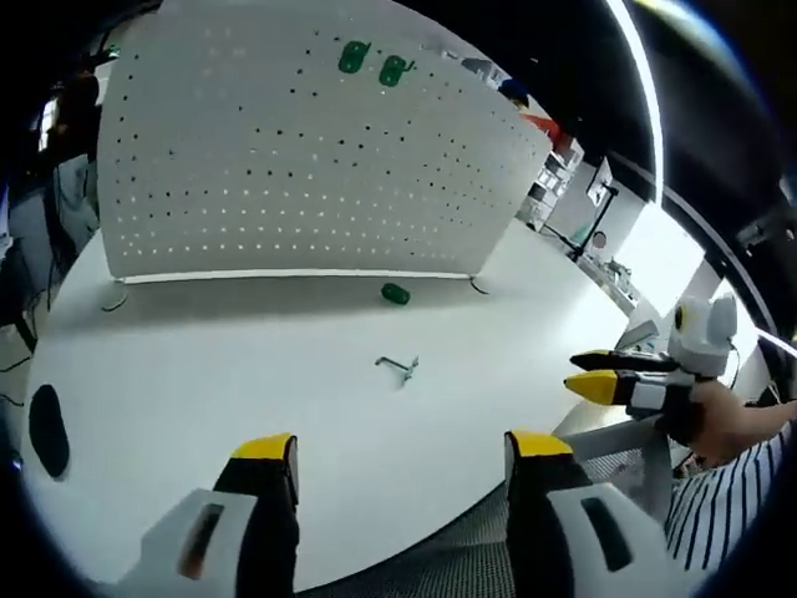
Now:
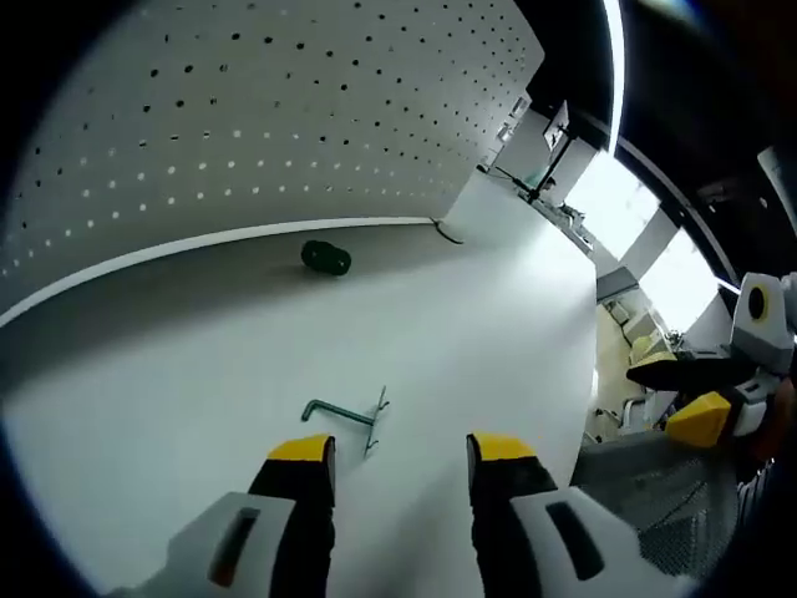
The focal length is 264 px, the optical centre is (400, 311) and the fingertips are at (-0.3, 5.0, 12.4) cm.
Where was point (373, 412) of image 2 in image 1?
[410, 366]
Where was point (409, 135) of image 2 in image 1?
[445, 205]
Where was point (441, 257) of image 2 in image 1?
[471, 301]
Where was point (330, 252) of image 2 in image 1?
[397, 290]
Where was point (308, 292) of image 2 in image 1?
[383, 310]
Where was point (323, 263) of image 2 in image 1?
[392, 296]
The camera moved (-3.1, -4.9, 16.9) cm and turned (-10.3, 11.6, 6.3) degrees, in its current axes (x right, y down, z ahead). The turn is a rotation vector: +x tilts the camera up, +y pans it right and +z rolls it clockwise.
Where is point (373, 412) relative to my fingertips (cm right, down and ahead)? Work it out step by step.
Same point in image 1: (410, 366)
Lens distortion: small
With the camera's turn undone = (410, 366) rotated by (10.3, -11.6, -6.3) degrees = (360, 320)
Shift in y = 320 - 412 = -92 px
Pixels from centre = 320 - 311 = 9 px
Depth = (focal length * move down - pixels from centre * move ahead) / shift = (264 * (-4.9) - 9 * 16.9) / (-92) = (-1293.6 - 152.1) / (-92) = -1445.7 / (-92) = 15.7 cm
Right of the camera: about -1.7 cm
Down from the camera: about 6.4 cm
From the fingertips = (right, down, depth) - fingertips = (-1.7, 6.4, 15.7) - (-0.3, 5.0, 12.4) = (-1.4, 1.4, 3.3) cm
Between the fingers? no
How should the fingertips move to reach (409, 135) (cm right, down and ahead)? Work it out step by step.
Same point in image 1: (445, 205)
Lens distortion: too large to triangulate
Estimated depth: about 24.0 cm
Right of the camera: about 1.0 cm
Down from the camera: about -19.1 cm
From the fingertips = (right, down, depth) - fingertips = (1.0, -19.1, 24.0) - (-0.3, 5.0, 12.4) = (1.3, -24.1, 11.6) cm
Between the fingers? no
